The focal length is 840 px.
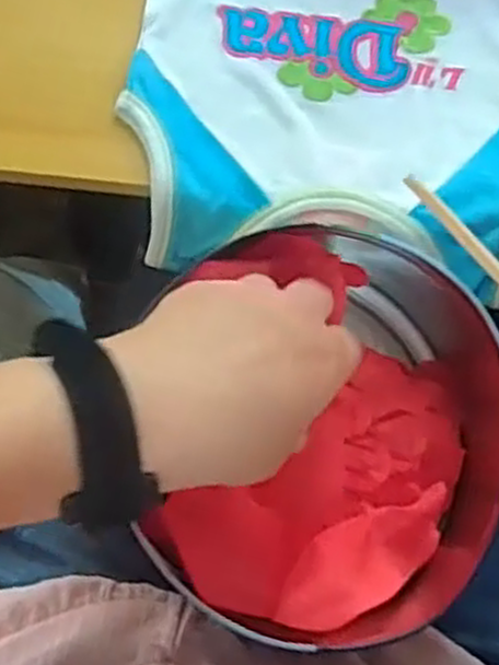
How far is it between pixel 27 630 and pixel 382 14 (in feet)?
1.27

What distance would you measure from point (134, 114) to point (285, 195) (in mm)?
95

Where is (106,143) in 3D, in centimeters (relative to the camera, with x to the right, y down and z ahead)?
(-8.1, -10.7, 46.3)

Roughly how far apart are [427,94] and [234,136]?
0.11m

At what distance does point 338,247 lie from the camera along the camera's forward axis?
489mm

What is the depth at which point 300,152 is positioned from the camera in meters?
0.46

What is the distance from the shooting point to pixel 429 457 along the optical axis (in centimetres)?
45.0

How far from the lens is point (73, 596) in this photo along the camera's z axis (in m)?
0.40

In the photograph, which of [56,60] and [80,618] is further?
[56,60]

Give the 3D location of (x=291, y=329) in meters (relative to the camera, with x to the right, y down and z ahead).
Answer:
(0.016, -0.002, 0.348)

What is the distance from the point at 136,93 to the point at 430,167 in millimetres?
165

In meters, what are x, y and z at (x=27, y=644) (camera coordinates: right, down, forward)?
(-0.103, 0.143, 0.387)

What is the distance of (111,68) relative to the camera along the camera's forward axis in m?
0.47

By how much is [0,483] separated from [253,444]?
0.10m

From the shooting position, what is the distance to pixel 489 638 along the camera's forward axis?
0.43 metres

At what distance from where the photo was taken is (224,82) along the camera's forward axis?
1.537 feet

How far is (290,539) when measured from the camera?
1.365ft

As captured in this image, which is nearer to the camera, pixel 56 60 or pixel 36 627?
pixel 36 627

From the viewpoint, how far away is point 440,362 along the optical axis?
0.48 meters

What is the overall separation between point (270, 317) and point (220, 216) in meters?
0.11
